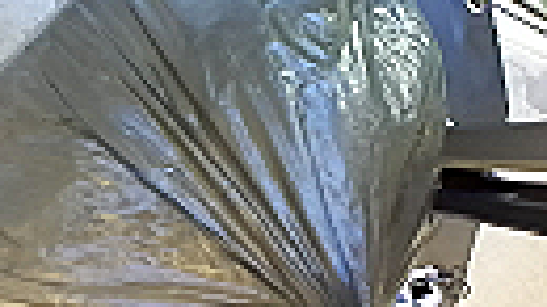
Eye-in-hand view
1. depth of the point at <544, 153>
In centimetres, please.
21.9 centimetres
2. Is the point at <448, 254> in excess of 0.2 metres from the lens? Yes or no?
yes
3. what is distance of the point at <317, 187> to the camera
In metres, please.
0.129 metres
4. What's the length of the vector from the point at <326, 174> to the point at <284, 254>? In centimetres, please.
3.0 centimetres
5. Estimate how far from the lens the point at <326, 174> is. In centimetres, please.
13.0 centimetres
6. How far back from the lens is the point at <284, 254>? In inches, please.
4.9 inches
